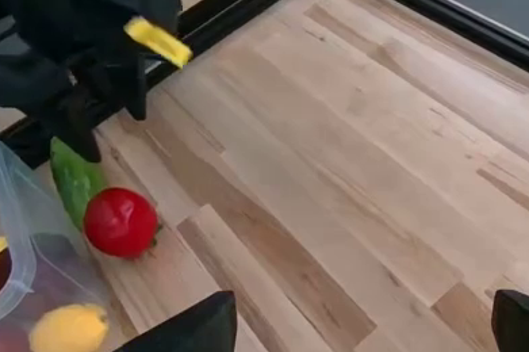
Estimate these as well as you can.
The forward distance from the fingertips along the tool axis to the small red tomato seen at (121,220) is 31.1 centimetres.
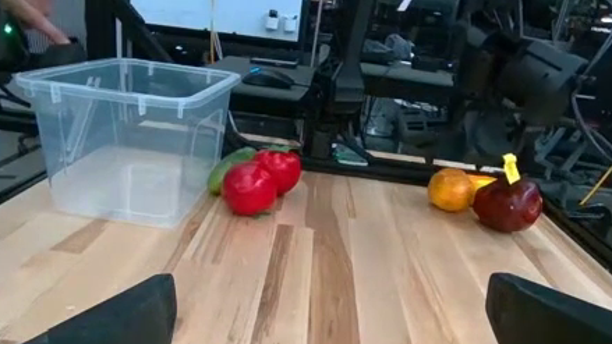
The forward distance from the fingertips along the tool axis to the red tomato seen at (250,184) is 42.2 centimetres.
